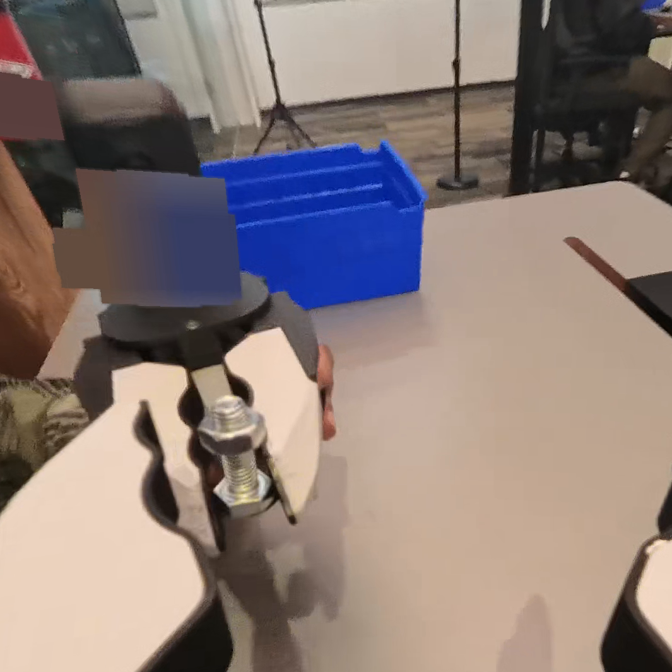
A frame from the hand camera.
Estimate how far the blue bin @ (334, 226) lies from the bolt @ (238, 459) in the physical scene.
Measured point to point, the bolt @ (238, 459) and the blue bin @ (334, 226) are 37.9 cm apart.

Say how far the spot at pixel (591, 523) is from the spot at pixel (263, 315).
Straight-line distance, the spot at pixel (591, 523) to the spot at pixel (263, 315): 23.5 cm.

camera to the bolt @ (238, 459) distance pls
The depth of the bolt @ (238, 459) is 15.3 cm.

